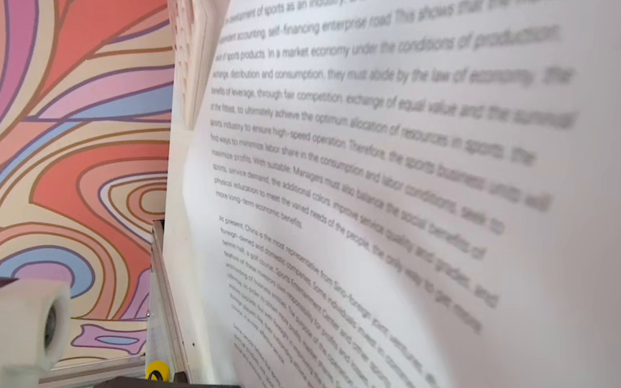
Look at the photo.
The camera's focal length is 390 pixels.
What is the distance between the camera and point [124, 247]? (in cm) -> about 50.2 cm
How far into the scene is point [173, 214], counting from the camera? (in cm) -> about 38.6 cm
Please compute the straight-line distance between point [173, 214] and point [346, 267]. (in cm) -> about 30.2 cm
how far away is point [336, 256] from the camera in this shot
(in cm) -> about 13.1 cm
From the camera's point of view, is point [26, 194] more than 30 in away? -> nope
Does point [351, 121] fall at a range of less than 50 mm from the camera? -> nope
